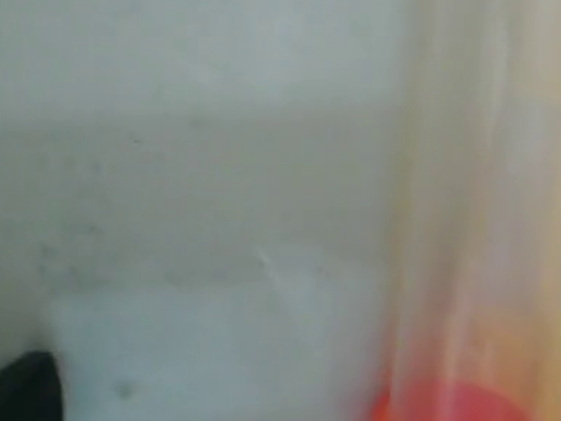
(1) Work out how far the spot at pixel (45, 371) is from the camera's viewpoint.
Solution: 11.3 centimeters
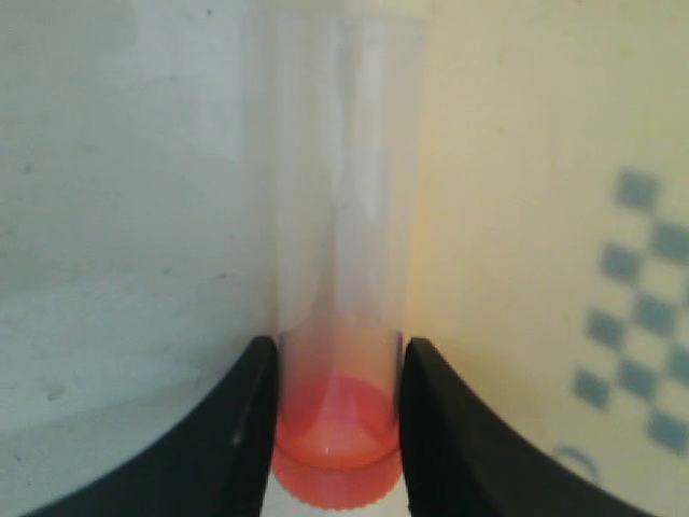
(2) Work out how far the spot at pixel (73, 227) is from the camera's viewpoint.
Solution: 9.6 centimeters
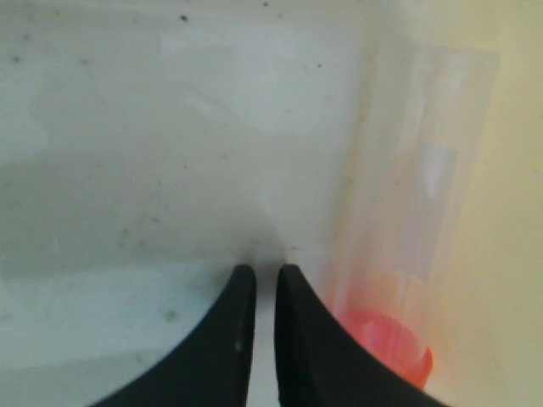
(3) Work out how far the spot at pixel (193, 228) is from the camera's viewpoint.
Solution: 10.8 centimeters
